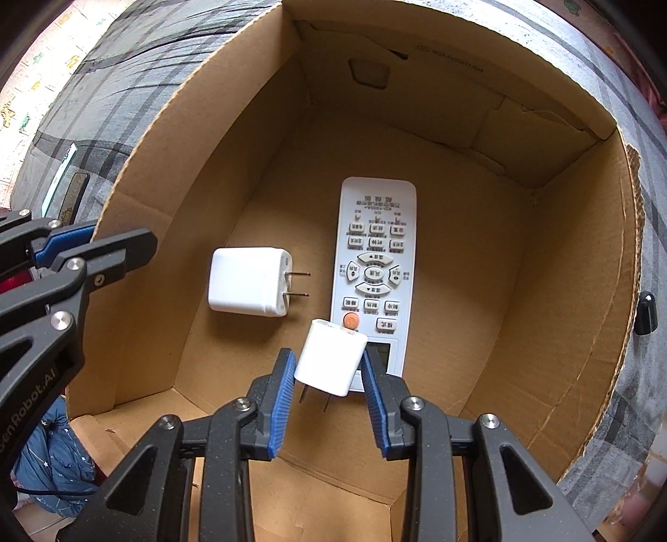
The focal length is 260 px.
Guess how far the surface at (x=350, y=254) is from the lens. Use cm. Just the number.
14.7
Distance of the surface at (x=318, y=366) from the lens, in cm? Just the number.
11.2
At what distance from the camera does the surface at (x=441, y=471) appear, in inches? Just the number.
1.9
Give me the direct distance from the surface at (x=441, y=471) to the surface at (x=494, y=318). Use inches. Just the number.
5.4
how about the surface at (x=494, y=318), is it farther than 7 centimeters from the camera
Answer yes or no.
Yes
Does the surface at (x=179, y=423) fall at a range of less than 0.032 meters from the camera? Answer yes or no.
No
